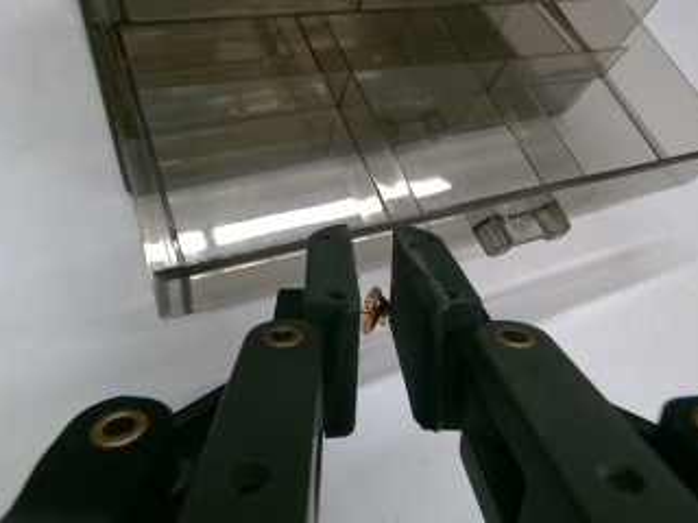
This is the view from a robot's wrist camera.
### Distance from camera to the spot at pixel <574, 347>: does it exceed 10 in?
no

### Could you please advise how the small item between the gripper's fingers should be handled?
Hold it gently but securely so that it doesn't slip or get bent.

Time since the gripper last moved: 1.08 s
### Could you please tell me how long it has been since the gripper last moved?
1.08 s

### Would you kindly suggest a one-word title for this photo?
Gripping

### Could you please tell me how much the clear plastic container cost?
Can't tell from the photo

